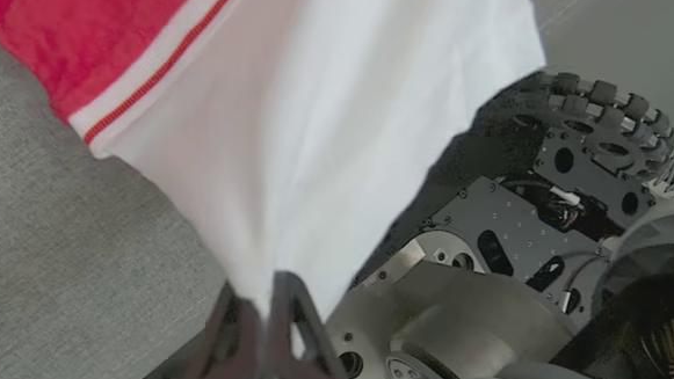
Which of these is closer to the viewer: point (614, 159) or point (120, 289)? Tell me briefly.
That's point (120, 289).
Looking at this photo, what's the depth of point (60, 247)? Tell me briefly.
It's about 0.204 metres away.
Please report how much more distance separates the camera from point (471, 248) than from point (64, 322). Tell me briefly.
Around 0.404 metres, I think.
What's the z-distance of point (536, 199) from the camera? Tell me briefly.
The depth is 0.653 metres.
